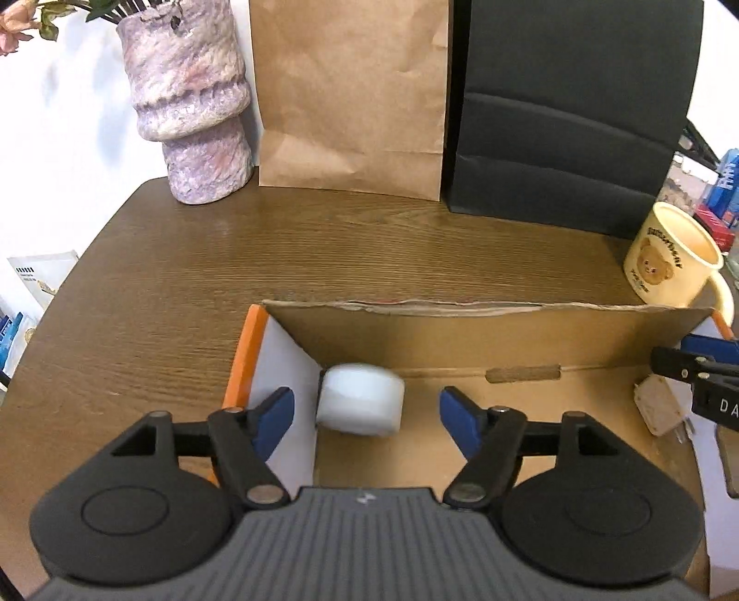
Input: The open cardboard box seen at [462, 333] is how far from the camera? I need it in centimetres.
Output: 19.4 cm.
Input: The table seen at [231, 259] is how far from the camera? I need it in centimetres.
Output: 29.6 cm.
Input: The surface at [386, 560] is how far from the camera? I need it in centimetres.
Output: 4.3 cm.
